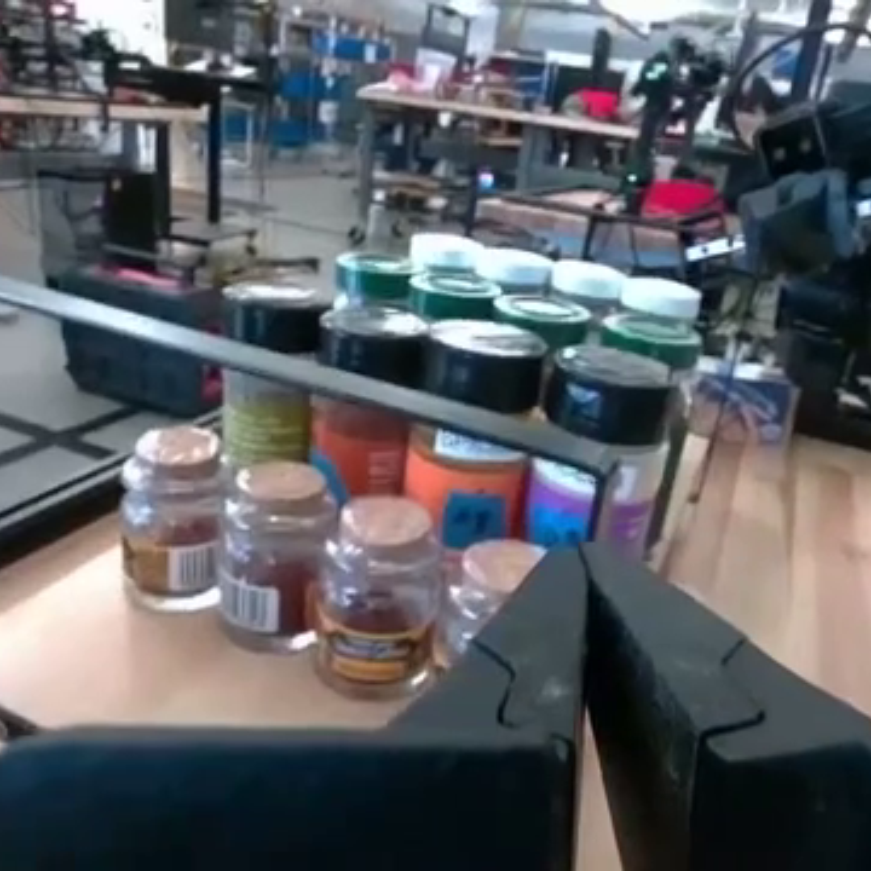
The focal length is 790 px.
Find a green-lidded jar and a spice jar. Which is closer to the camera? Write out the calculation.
Green-lidded jar: at (448, 298), depth ~ 35.3 cm
Spice jar: at (381, 589), depth ~ 24.5 cm
Comparison: 24.5 < 35.3
Answer: spice jar
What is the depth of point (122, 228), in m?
3.56
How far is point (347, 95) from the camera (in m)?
4.47
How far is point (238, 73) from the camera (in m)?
4.15
